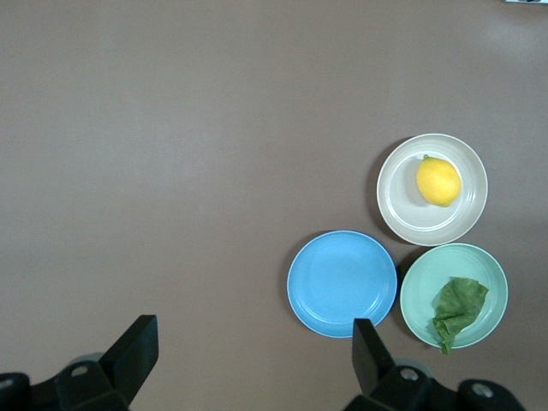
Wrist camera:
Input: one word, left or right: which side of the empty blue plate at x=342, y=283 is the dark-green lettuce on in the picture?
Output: right
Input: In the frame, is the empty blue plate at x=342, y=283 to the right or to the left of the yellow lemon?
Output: left
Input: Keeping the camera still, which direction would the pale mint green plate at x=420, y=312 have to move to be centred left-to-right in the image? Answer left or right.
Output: left
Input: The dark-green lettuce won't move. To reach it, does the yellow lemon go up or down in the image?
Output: down
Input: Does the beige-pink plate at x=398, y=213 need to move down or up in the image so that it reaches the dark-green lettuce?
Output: down
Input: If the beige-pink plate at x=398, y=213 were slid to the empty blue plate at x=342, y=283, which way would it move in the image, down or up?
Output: down
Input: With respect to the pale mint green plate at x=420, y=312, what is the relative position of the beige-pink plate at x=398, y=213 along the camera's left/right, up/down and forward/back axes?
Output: 0.049 m left, 0.186 m up, 0.018 m back
